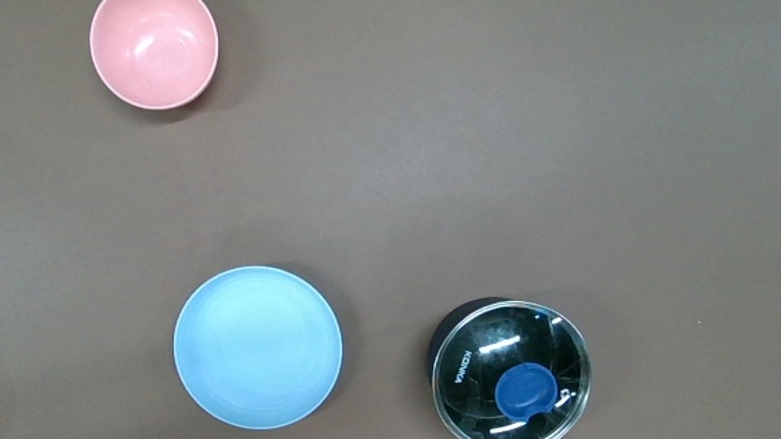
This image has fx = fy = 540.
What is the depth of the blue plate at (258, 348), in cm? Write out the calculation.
True size ≈ 20.1 cm
Edges: (173, 348), (342, 348)
Size in the image = 342 − 173 = 169 px
Distance from the camera = focal length × true size / size in the image = 540 × 20.1 / 169 = 64.2 cm
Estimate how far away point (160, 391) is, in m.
0.67
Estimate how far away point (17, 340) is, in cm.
66.2
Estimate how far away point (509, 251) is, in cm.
64.3
